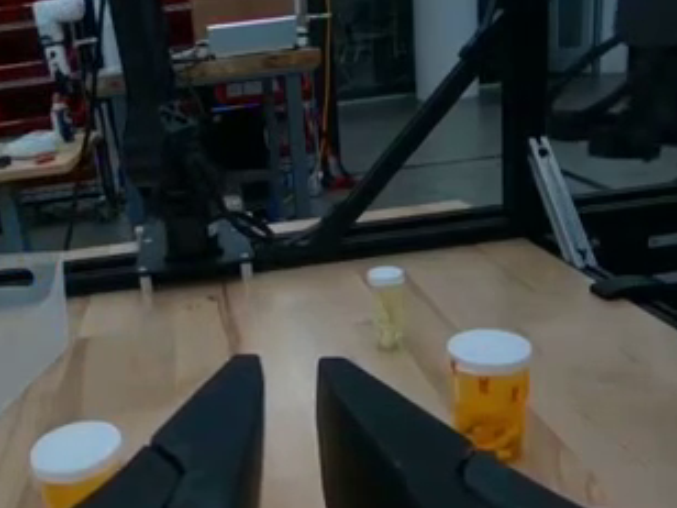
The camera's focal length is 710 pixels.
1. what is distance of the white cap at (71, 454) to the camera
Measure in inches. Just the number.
13.6
